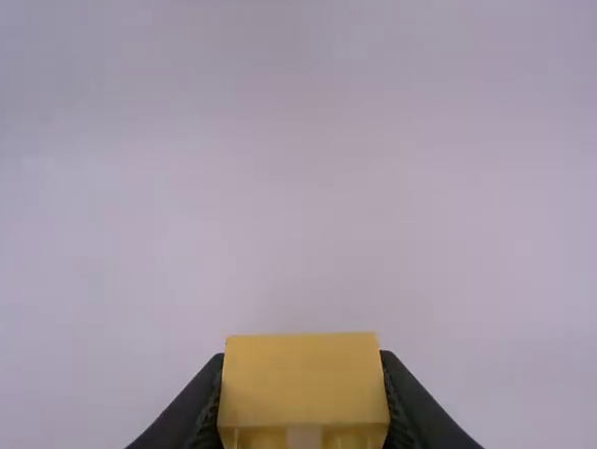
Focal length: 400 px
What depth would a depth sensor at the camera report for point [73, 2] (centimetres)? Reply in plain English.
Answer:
That's 29.6 centimeters.
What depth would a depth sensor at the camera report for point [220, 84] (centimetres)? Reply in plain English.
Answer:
That's 28.3 centimeters.
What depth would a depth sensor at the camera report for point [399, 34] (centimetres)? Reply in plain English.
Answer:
That's 30.1 centimeters.
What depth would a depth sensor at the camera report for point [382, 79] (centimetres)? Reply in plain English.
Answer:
That's 29.0 centimeters.
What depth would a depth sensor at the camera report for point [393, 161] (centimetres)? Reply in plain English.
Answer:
That's 27.3 centimeters.
